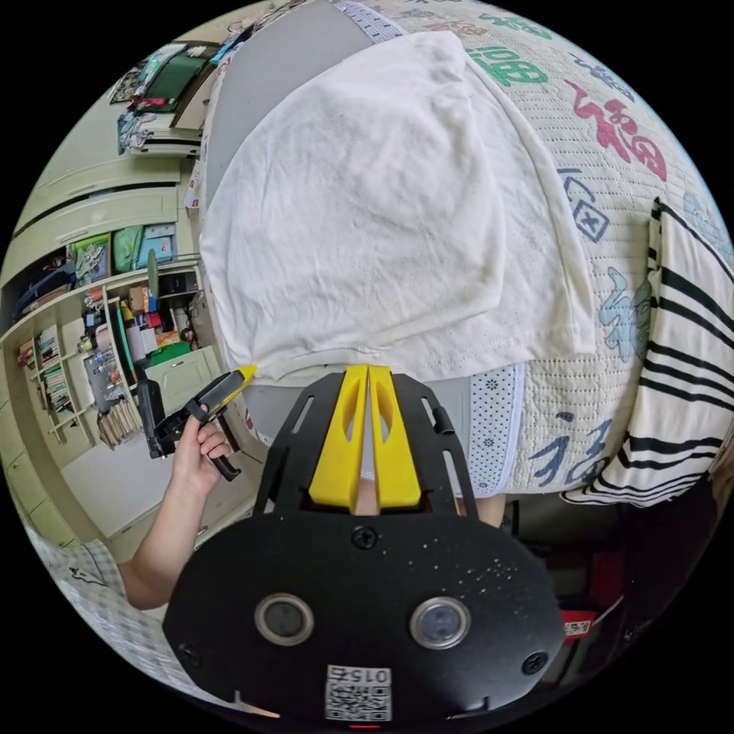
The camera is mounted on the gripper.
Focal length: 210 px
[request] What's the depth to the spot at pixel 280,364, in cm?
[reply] 27.8 centimeters
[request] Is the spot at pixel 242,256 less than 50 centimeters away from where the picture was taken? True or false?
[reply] true
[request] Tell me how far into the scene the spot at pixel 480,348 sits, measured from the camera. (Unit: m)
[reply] 0.153 meters
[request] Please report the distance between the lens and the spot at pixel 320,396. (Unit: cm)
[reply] 9.5 centimeters
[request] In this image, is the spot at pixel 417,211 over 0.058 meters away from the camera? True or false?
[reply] true
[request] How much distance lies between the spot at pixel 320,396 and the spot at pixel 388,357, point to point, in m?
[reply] 0.109 meters
